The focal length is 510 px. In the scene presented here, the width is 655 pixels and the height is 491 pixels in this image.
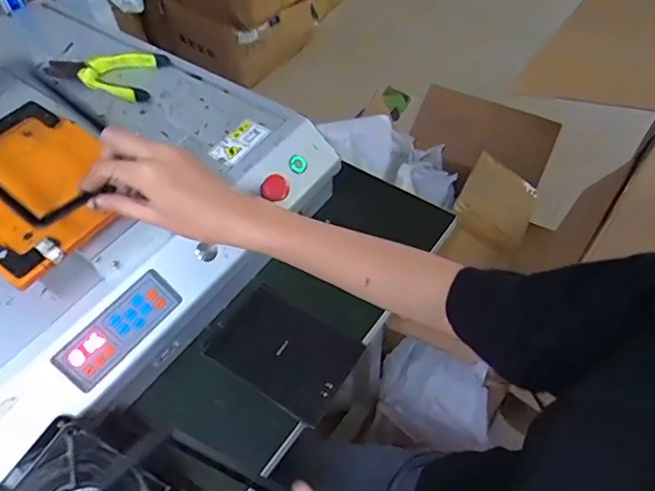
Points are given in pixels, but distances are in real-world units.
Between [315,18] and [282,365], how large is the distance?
76.35 inches

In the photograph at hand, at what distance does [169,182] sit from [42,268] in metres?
0.140

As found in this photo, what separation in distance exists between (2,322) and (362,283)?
323 millimetres

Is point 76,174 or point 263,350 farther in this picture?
point 263,350

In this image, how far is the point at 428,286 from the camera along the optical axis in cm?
44.9

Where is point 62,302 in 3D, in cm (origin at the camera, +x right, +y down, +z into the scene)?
(-24.0, 5.2, 46.1)

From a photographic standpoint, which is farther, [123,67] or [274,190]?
[123,67]

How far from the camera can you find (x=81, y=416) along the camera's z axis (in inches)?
17.40

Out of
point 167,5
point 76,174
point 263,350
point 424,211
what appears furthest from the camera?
point 167,5

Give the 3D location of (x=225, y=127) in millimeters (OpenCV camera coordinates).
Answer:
(-119, -138, 595)

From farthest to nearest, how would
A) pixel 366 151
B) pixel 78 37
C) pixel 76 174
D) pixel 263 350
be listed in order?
pixel 366 151 → pixel 78 37 → pixel 263 350 → pixel 76 174

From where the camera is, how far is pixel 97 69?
66.3 cm

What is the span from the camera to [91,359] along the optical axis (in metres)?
0.450

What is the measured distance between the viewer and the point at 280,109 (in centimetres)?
61.2

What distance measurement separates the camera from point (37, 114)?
54.3 cm

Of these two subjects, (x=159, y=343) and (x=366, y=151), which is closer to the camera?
(x=159, y=343)

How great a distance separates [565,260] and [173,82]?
805mm

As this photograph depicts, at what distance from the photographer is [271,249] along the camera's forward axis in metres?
0.436

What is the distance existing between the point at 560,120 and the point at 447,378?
58.6 cm

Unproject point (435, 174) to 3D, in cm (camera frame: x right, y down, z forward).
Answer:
(23.7, -15.5, 111.9)

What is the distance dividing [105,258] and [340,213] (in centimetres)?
30.1

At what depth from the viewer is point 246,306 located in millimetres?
564

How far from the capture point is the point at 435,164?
45.18 inches
